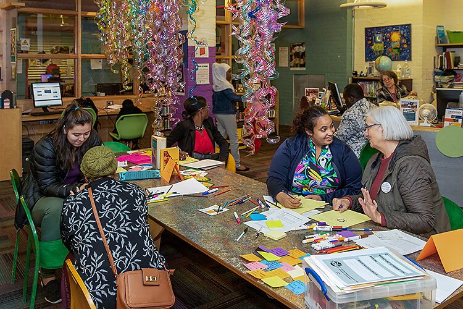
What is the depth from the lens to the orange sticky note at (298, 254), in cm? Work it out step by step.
Edges: (289, 250), (303, 256)
Real size across the view ≈ 6.9 cm
Size in the image = sqrt((303 - 289)^2 + (256 - 250)^2) = 15 px
Focal length ≈ 490 px
Depth = focal length * real size / size in the image = 490 * 6.9 / 15 = 225.4 cm
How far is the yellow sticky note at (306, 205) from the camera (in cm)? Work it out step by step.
Edges: (296, 197), (327, 204)
Real size across the view ≈ 18.8 cm
Size in the image = sqrt((327 - 296)^2 + (204 - 197)^2) = 32 px
Depth = focal length * real size / size in the image = 490 * 18.8 / 32 = 287.9 cm
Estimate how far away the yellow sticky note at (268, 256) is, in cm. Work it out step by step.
Edges: (257, 251), (277, 260)
Real size across the view ≈ 10.1 cm
Size in the image = sqrt((277 - 257)^2 + (260 - 251)^2) = 22 px
Depth = focal length * real size / size in the image = 490 * 10.1 / 22 = 225.0 cm
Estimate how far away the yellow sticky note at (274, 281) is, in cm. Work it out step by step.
Edges: (261, 279), (288, 283)
Real size across the view ≈ 10.5 cm
Size in the image = sqrt((288 - 261)^2 + (283 - 279)^2) = 27 px
Depth = focal length * real size / size in the image = 490 * 10.5 / 27 = 190.6 cm
